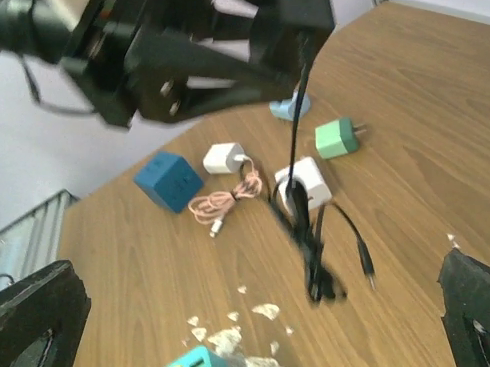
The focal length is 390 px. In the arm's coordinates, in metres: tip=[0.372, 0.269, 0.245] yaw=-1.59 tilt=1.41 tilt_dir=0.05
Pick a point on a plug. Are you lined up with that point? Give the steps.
Plug: pixel (225, 157)
Spot straight below the gripper: below the image
Offset right in the image: about -0.146 m
Offset up in the image: about 0.362 m
Image right, in the arm's axes = (cos(yaw), sin(yaw)) = (cos(-1.59), sin(-1.59)) = (-0.019, -1.000)
Image up, in the arm's axes = (-sin(yaw), cos(yaw)) = (1.000, -0.019)
Move = offset right * image right + offset up * image up = -0.146 * (-0.019, -1.000) + 0.362 * (1.000, -0.019) = (0.365, 0.139) m
Target = tip + move = (0.372, 0.269) + (0.365, 0.139) = (0.737, 0.408) m
Distance to move = sqrt(0.365^2 + 0.139^2) = 0.391 m
Lined up (within 0.02 m)? 0.391 >= 0.02, so no
